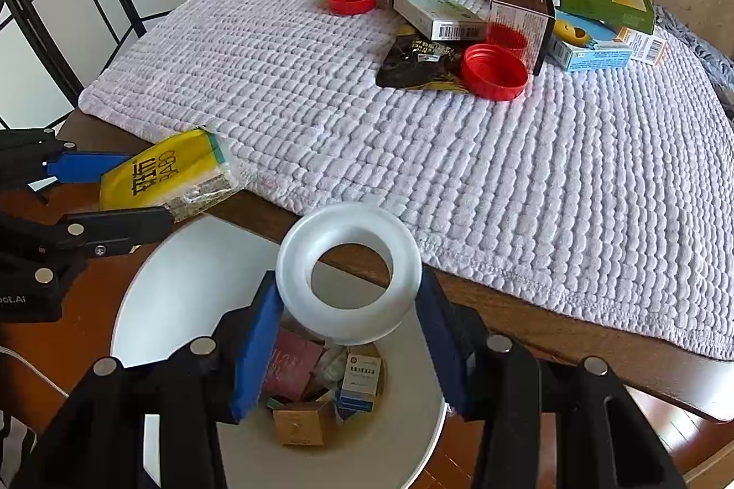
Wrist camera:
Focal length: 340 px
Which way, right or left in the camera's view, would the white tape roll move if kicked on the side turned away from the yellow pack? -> left
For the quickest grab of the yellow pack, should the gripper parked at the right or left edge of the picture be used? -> left
